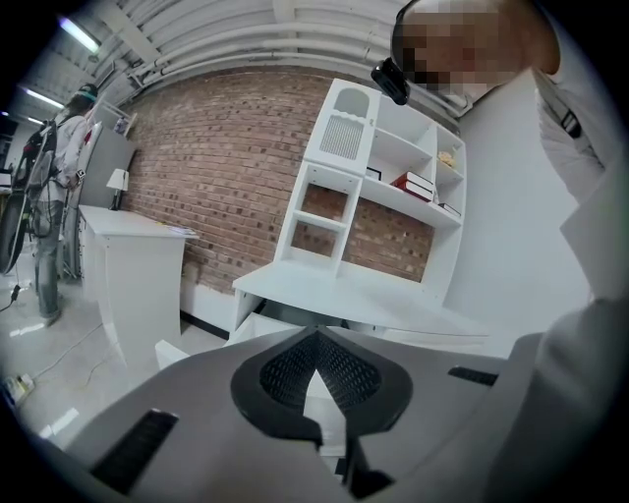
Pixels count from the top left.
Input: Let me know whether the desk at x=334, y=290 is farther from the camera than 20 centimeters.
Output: Yes.
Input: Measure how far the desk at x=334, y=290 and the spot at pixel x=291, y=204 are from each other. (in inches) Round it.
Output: 16 inches.
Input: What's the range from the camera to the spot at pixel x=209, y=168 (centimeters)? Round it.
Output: 92 centimeters.
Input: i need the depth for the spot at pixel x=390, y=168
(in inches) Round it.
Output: 34 inches.
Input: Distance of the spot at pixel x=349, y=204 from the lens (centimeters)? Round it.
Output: 77 centimeters.
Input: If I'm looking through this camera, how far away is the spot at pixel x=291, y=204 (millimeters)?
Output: 648 millimeters.
